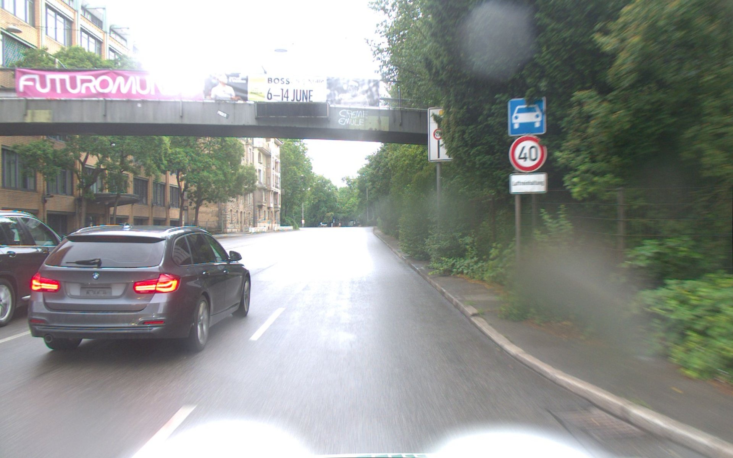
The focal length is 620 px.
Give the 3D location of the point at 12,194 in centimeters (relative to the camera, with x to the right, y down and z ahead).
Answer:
(-2621, -218, 4488)

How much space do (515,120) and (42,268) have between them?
7.56 meters

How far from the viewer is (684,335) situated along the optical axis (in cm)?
698

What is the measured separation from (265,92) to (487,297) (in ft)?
40.5

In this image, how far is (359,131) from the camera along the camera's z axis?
70.7 feet

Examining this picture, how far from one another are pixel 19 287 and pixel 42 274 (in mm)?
246

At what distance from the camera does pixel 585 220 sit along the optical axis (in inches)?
442

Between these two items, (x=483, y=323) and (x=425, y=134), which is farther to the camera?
(x=425, y=134)

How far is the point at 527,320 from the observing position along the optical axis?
940 centimetres

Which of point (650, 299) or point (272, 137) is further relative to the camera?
point (272, 137)

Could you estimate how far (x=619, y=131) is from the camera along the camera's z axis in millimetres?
8424

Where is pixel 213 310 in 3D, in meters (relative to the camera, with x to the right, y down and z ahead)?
(-2.02, 1.04, 7.83)

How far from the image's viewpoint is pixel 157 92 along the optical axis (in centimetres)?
2077

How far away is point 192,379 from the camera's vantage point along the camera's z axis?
614 cm

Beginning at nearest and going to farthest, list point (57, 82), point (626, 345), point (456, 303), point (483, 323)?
point (626, 345) → point (483, 323) → point (456, 303) → point (57, 82)

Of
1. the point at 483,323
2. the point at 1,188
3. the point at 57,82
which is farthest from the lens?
the point at 1,188

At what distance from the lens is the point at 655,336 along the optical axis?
23.9 ft

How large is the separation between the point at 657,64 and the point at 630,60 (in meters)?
0.49

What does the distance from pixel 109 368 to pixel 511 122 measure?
7.31 metres

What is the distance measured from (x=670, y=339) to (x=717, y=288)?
79 centimetres

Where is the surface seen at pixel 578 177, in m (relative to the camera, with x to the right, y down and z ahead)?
(3.11, -0.69, 9.31)

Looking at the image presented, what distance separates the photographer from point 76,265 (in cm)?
587

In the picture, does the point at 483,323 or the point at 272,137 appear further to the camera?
the point at 272,137
